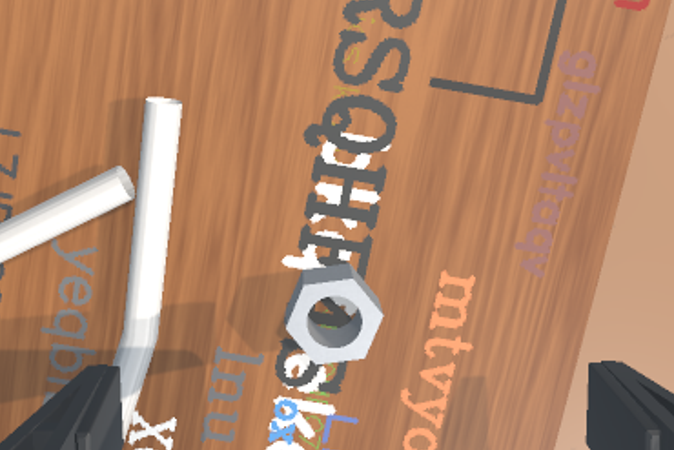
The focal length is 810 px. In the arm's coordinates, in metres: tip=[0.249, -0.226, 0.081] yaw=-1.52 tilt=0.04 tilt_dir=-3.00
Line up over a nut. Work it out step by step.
Nut: pixel (336, 337)
Going straight down, the gripper lands at: (332, 288)
Gap right in the image ~ 0.000 m
Gap up in the image ~ -0.008 m
Image right, in the arm's axes = (cos(yaw), sin(yaw)) = (cos(-1.52), sin(-1.52)) = (0.051, -0.999)
Image up, in the arm's axes = (-sin(yaw), cos(yaw)) = (0.999, 0.051)
Move = gap right * image right + gap up * image up = 0.000 * (0.051, -0.999) + (-0.008) * (0.999, 0.051) = (-0.008, 0.000) m
Target = tip + move = (0.249, -0.226) + (-0.008, 0.000) = (0.241, -0.226) m
Distance to move = sqrt((-0.008)**2 + 0.000**2) = 0.008 m
Lined up before the move (within 0.02 m)? 0.008 < 0.02, so yes
